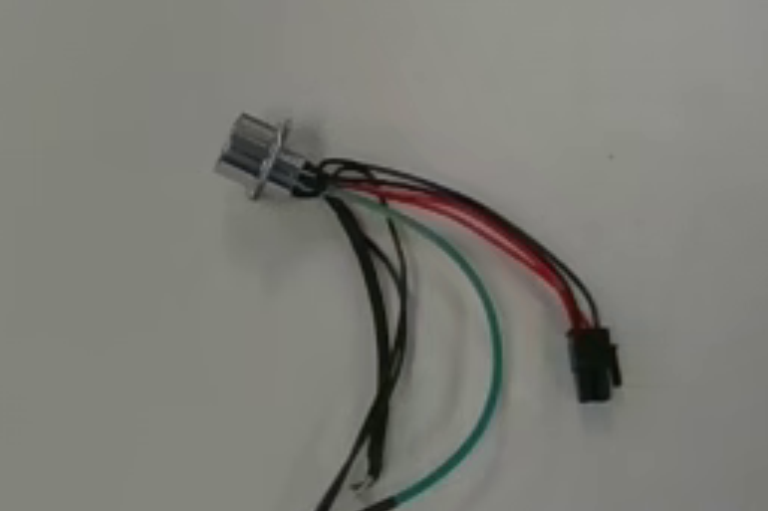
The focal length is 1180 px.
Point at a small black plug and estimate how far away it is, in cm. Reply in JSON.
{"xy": [593, 354], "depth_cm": 41.9}
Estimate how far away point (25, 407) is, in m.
0.446
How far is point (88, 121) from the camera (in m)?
0.502
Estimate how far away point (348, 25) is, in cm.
50.8
